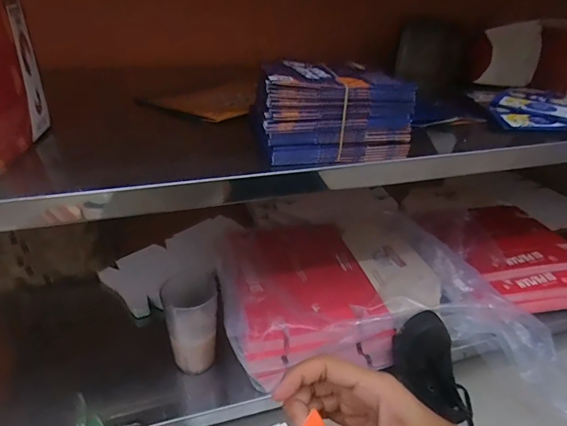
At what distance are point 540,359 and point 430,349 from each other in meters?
0.166

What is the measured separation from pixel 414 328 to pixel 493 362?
0.175m

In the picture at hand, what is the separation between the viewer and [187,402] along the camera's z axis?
67.4 centimetres

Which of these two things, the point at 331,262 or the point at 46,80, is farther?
the point at 331,262

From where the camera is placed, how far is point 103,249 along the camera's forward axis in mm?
814

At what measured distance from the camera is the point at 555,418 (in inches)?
24.90

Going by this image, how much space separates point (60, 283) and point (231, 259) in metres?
0.357

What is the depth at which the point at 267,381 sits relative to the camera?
0.581m

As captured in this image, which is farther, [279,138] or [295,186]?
[295,186]

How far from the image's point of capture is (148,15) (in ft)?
1.898

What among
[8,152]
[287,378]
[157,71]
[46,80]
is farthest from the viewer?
[157,71]

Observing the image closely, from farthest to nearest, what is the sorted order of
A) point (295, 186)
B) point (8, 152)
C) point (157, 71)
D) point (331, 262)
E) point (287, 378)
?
point (295, 186) > point (331, 262) > point (157, 71) > point (8, 152) > point (287, 378)

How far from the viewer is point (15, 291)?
0.784 metres

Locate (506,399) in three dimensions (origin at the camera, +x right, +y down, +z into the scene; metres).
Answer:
(0.374, 0.314, 0.675)

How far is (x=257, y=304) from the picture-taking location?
62.3cm

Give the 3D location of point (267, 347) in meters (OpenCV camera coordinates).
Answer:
(-0.024, 0.195, 0.581)

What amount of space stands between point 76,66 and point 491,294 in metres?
0.708

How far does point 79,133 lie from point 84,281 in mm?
351

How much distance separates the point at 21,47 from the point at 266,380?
0.515m

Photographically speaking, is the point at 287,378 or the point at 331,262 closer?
the point at 287,378

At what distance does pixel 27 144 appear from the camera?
0.445 m

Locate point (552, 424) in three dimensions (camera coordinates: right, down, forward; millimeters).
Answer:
(428, 336, 639)

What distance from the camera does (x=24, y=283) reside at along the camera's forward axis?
78.2 centimetres
